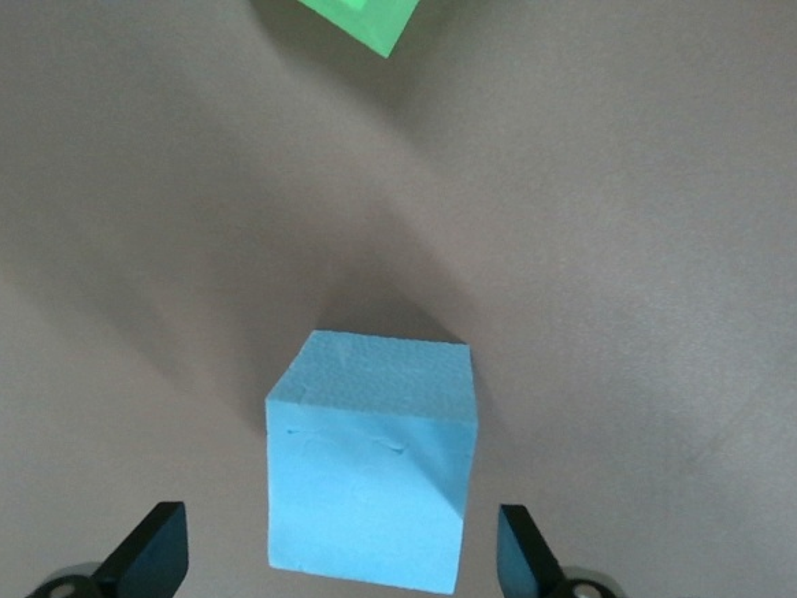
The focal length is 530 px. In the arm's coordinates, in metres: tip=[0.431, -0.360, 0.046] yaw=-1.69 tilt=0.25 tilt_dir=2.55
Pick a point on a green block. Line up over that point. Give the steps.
Green block: pixel (373, 21)
Spot straight below the gripper: (342, 534)
Gap right in the image ≈ 0.011 m
Gap up in the image ≈ 0.142 m
Image right, in the arm's axes = (cos(yaw), sin(yaw)) = (cos(-1.69), sin(-1.69)) = (-0.119, -0.993)
Image up, in the arm's axes = (-sin(yaw), cos(yaw)) = (0.993, -0.119)
Move = gap right × image right + gap up × image up = 0.011 × (-0.119, -0.993) + 0.142 × (0.993, -0.119) = (0.140, -0.028) m
New position = tip + move = (0.431, -0.360) + (0.140, -0.028) = (0.571, -0.388) m
Length of the move = √(0.140² + (-0.028)²) = 0.143 m
Lined up before moving (within 0.02 m)? 0.143 ≥ 0.02, so no
